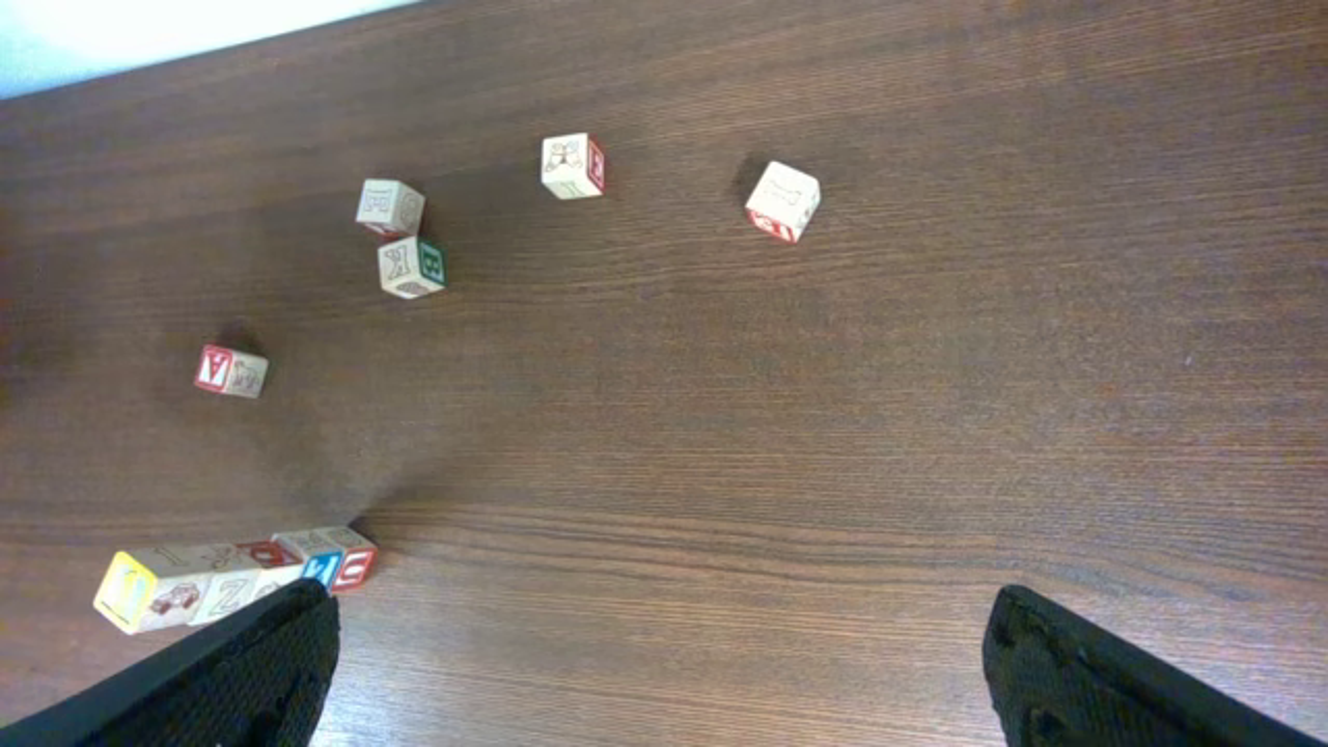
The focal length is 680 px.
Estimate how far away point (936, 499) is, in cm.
35.9
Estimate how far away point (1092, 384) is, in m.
0.347
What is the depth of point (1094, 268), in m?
0.356
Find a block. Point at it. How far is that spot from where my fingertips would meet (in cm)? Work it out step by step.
Where the fingertips would meet: pixel (656, 618), depth ≈ 9.5 cm
Block: pixel (785, 196), depth ≈ 37.8 cm
Ahead = object depth - fingertip depth = 37.8 - 9.5 = 28.3 cm
Right of the fingertips ≈ 7.2 cm
Down from the fingertips ≈ -13.3 cm
Total distance = √(ahead² + right² + down²) = √(28.3² + 7.2² + (-13.3)²) = 32.1 cm
